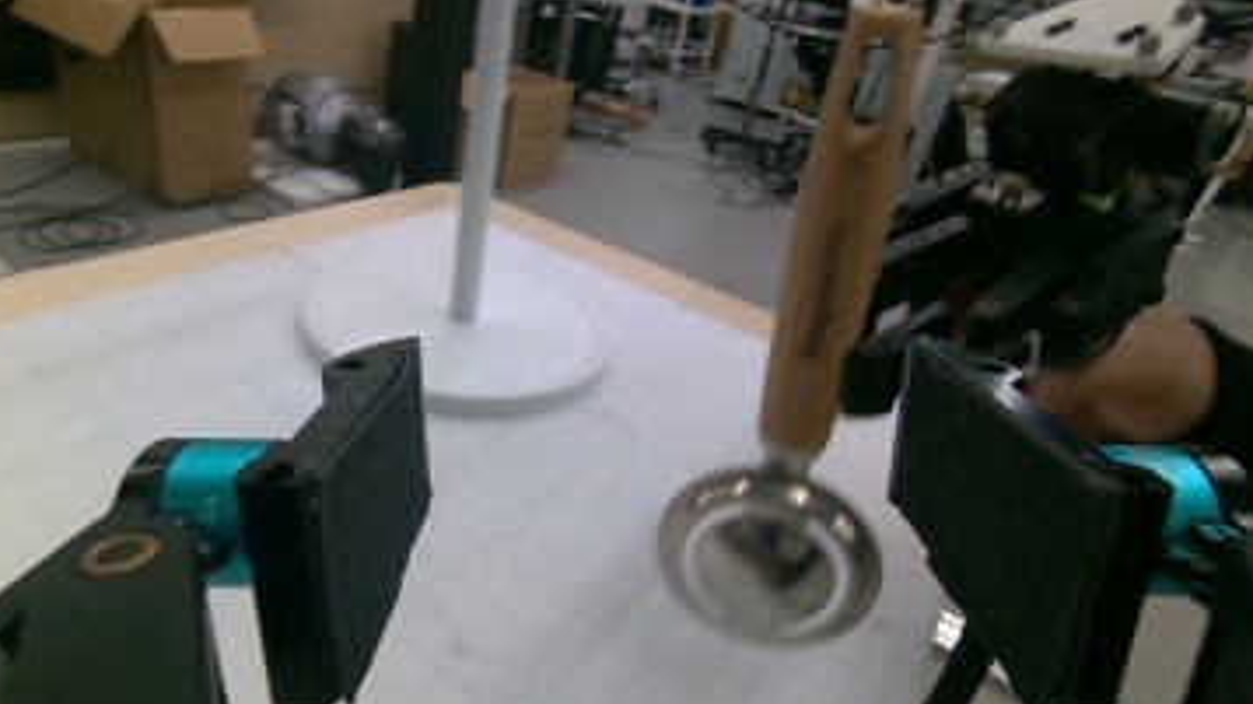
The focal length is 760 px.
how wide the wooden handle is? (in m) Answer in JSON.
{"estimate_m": 0.023}
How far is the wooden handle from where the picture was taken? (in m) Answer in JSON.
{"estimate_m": 0.187}
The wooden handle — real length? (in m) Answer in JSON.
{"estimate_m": 0.117}
